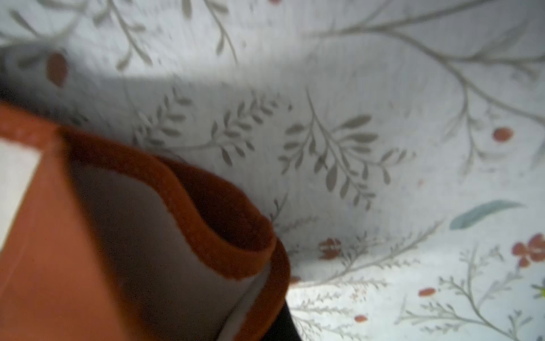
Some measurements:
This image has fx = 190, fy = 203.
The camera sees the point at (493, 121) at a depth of 74 mm.
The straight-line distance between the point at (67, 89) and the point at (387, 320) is 180 mm.
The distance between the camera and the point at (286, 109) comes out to 71 mm.
